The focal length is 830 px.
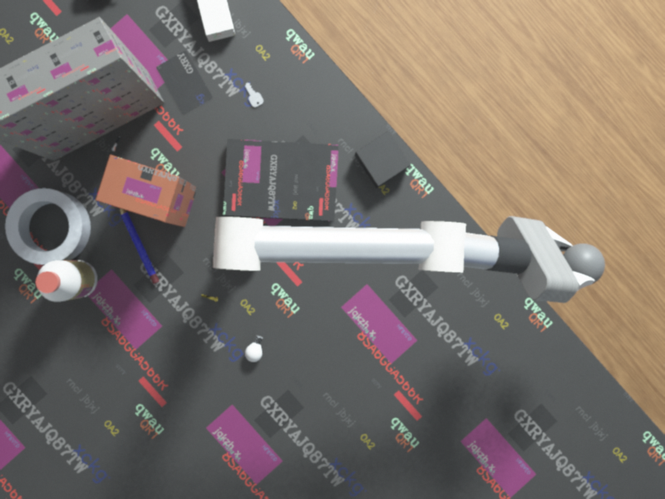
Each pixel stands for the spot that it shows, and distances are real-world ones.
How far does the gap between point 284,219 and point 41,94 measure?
43.0 cm

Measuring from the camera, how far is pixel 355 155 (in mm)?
1289

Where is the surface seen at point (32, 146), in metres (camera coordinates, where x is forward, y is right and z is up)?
(1.156, -0.420, 0.144)

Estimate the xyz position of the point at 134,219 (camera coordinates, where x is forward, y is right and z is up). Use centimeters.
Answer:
(128.7, -30.9, 4.7)

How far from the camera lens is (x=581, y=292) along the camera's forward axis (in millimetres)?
2066

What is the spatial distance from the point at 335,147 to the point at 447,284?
0.276 metres

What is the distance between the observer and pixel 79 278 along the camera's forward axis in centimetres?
118.6

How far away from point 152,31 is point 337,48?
0.836m

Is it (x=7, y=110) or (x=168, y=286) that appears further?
(x=168, y=286)

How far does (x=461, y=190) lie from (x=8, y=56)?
1.143m

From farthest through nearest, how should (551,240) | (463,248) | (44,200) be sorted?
(44,200) → (551,240) → (463,248)

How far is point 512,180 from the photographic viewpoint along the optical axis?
206.5 cm

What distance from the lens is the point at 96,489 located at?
1.282 meters

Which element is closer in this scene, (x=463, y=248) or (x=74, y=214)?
(x=463, y=248)

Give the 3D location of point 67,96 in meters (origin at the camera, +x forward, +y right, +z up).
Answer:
(1.033, -0.331, 0.191)

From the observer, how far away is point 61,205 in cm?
123.6

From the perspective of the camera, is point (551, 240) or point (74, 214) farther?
point (74, 214)

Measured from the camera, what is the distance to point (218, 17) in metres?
1.255

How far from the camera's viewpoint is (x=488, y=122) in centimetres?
206.4

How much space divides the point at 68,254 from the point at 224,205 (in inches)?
9.54

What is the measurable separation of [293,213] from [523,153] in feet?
3.217

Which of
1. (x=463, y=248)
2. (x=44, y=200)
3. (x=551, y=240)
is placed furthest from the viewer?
(x=44, y=200)

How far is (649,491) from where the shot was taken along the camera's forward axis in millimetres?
1303
